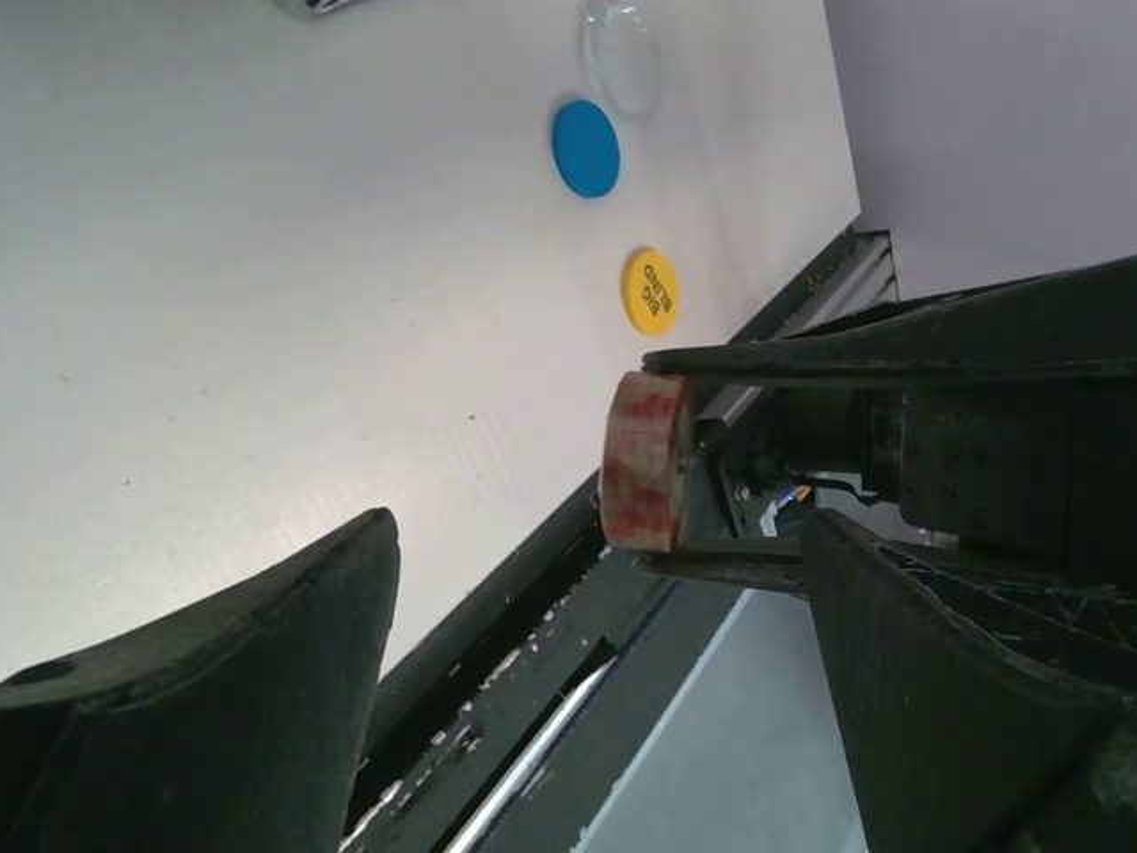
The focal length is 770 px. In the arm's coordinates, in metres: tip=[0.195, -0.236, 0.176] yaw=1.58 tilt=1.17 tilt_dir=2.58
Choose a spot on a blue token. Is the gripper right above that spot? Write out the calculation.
Blue token: pixel (585, 143)
Spot straight below the gripper: (205, 485)
Gap right in the image ≈ 0.192 m
Gap up in the image ≈ 0.169 m
Image right, in the arm's axes = (cos(yaw), sin(yaw)) = (cos(1.58), sin(1.58)) = (-0.009, 1.000)
Image up, in the arm's axes = (-sin(yaw), cos(yaw)) = (-1.000, -0.009)
Move = gap right × image right + gap up × image up = 0.192 × (-0.009, 1.000) + 0.169 × (-1.000, -0.009) = (-0.171, 0.190) m
Goal = tip + move = (0.195, -0.236) + (-0.171, 0.190) = (0.024, -0.046) m
Length of the move = √((-0.171)² + 0.190²) = 0.256 m
Lined up (within 0.02 m)? 0.256 ≥ 0.02, so no
